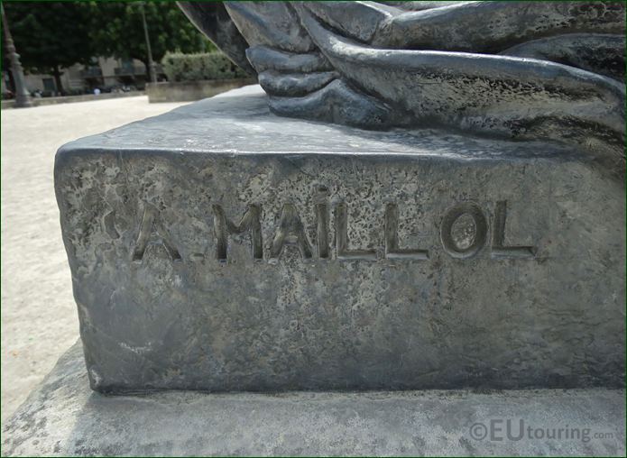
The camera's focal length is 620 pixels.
est. length of the engraved inscription at column 293, row 233: 41 cm
the letter m grasp width: 4 cm
the letter m depth: 59 cm
the engraved inscription at column 293, row 233 to the letter m at column 240, row 228 dist: 5 cm
sensor-to-engraved inscription at column 293, row 233 distance: 59 cm
